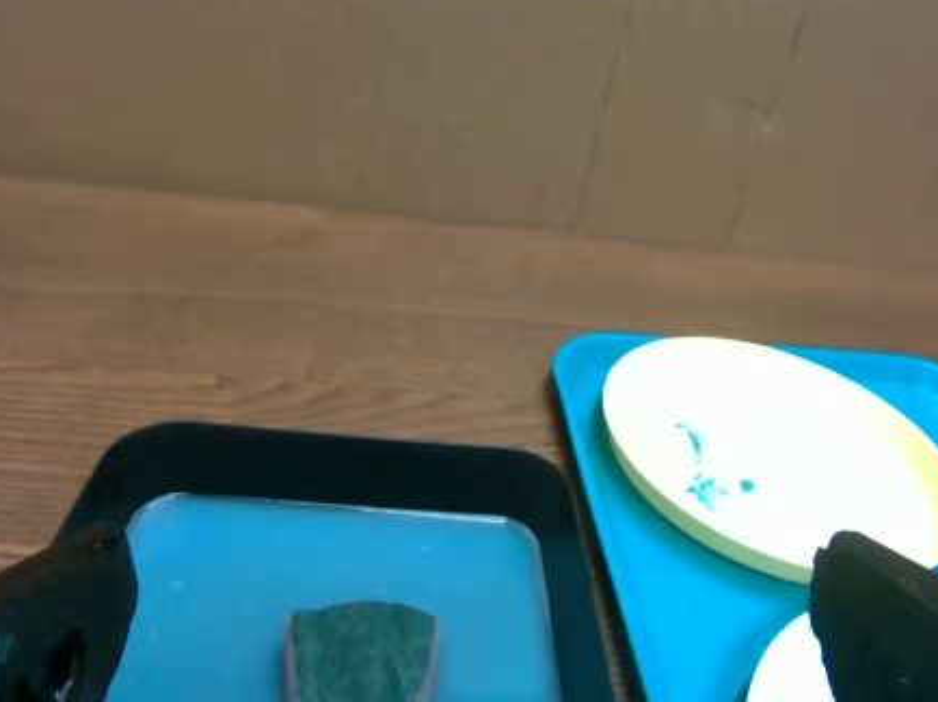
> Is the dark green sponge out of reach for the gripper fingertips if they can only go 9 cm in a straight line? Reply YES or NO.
YES
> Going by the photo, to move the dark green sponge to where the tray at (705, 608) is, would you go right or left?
right
